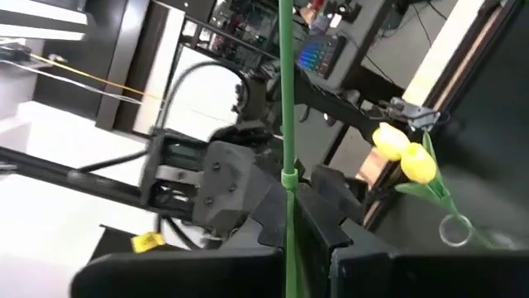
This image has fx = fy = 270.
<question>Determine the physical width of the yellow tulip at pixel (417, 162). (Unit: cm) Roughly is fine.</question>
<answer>approximately 4cm</answer>
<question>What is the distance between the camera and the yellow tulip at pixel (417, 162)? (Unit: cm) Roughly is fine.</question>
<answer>approximately 28cm</answer>
